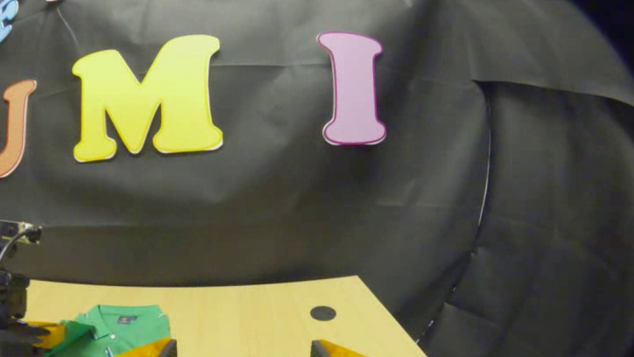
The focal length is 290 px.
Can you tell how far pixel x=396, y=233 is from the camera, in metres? 0.685 m
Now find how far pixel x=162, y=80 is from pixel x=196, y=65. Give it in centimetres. 8.4 cm
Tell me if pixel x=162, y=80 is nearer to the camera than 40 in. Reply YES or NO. YES
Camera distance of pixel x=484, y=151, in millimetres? 730 mm
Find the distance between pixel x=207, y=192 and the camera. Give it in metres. 0.551 m
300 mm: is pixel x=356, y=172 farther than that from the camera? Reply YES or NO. YES
